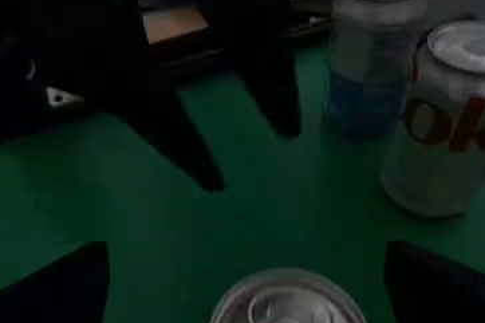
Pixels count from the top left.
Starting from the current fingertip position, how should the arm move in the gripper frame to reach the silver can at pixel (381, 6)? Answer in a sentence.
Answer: That's 12.6 centimeters to the right, 6.7 centimeters up and 24.3 centimeters forward.
